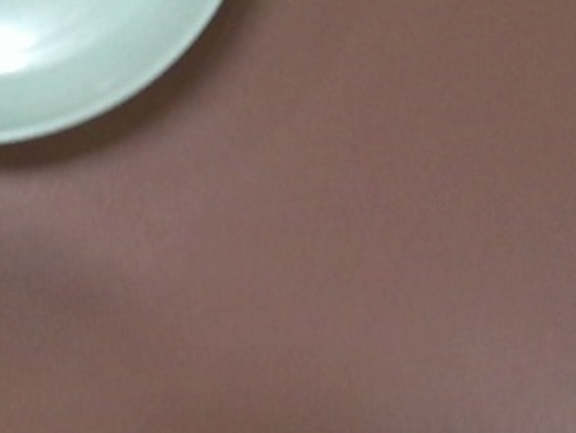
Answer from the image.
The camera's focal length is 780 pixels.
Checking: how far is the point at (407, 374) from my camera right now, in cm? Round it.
Around 29 cm.
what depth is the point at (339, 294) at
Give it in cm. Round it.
29 cm from the camera.
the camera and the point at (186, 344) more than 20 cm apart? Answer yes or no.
Yes.
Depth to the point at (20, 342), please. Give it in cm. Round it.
Roughly 27 cm from the viewpoint.
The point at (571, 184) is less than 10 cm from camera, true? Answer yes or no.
No.
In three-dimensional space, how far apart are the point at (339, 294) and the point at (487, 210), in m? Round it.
0.06 m
